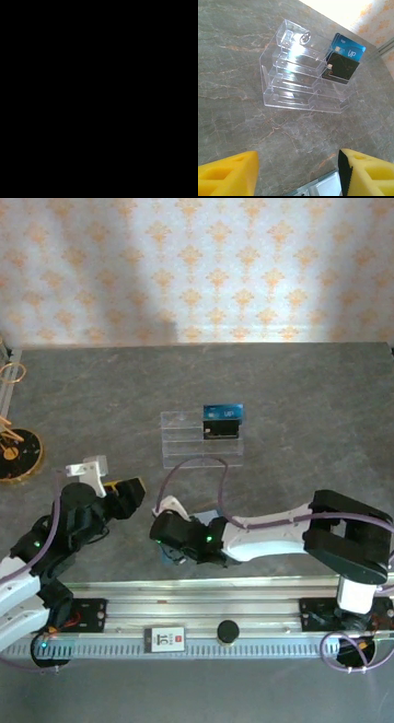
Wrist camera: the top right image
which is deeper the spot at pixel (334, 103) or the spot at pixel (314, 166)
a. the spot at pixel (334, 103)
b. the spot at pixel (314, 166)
a. the spot at pixel (334, 103)
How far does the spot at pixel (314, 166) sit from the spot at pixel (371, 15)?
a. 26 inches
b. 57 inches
a. 26 inches
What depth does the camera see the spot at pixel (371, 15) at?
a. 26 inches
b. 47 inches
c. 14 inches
a. 26 inches
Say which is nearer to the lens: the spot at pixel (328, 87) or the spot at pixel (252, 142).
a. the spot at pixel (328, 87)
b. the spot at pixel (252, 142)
b. the spot at pixel (252, 142)
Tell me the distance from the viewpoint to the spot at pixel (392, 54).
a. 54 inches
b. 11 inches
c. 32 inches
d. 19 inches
c. 32 inches
